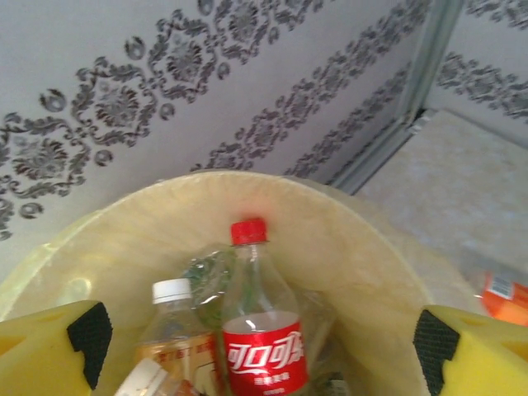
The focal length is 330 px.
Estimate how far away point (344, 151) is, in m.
0.572
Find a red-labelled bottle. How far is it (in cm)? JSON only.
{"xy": [262, 337], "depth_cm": 22.8}
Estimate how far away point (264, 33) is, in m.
0.279
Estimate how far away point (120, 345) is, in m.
0.274
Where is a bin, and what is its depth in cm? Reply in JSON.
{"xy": [334, 247], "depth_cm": 23.5}
